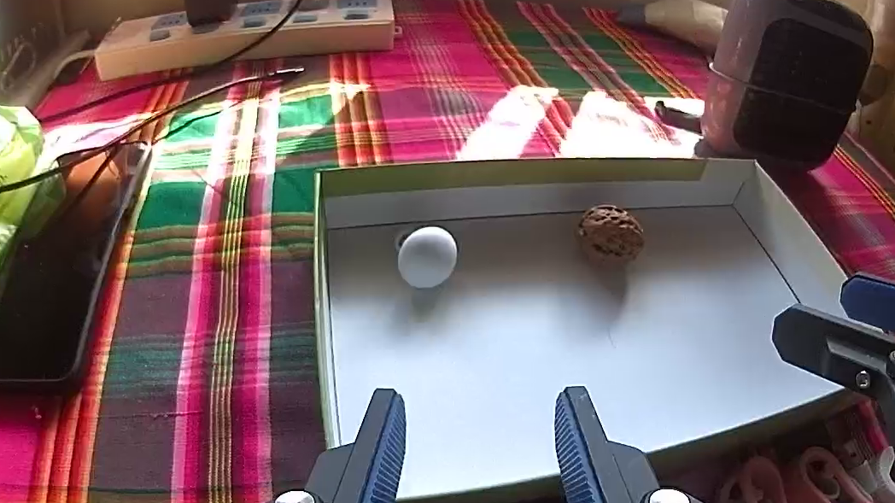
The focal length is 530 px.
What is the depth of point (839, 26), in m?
0.254
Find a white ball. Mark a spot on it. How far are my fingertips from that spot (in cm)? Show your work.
Where the fingertips would meet: pixel (477, 405), depth: about 13.1 cm
White ball: pixel (429, 253), depth: about 21.2 cm
Ahead = object depth - fingertip depth = 21.2 - 13.1 = 8.1 cm
Right of the fingertips: about -2.0 cm
Down from the fingertips: about -4.1 cm
Distance = sqrt(ahead^2 + right^2 + down^2) = sqrt(8.1^2 + (-2.0)^2 + (-4.1)^2) = 9.3 cm
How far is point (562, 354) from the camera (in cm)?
21.0
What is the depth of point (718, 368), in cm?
21.4
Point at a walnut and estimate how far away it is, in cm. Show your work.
Pixel: (609, 233)
Edge pixels: (579, 234), (643, 234)
Apparent size = 643 - 579 = 64 px
Physical size: about 3.0 cm
Distance = focal length * physical size / apparent size = 530 * 3.0 / 64 = 24.8 cm
